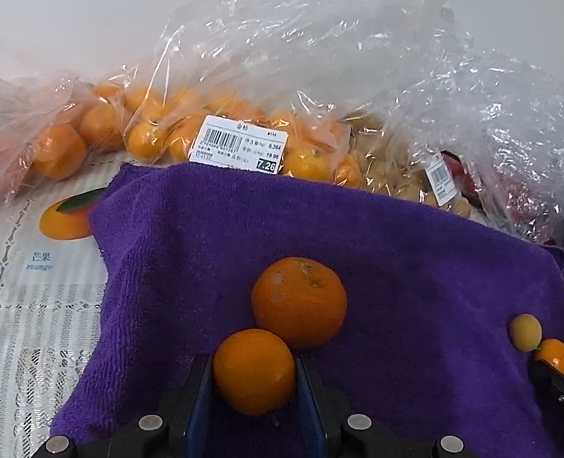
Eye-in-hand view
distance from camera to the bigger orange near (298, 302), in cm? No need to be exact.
Close to 12 centimetres.

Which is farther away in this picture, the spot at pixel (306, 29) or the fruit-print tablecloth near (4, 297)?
The more distant is the spot at pixel (306, 29).

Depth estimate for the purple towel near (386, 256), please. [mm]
Close to 185 millimetres.

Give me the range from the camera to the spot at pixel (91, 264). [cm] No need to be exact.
The camera is 14 centimetres from the spot at pixel (91, 264).

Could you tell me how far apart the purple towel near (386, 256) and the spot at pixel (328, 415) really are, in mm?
Approximately 126 millimetres.

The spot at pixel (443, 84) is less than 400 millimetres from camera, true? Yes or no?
Yes.

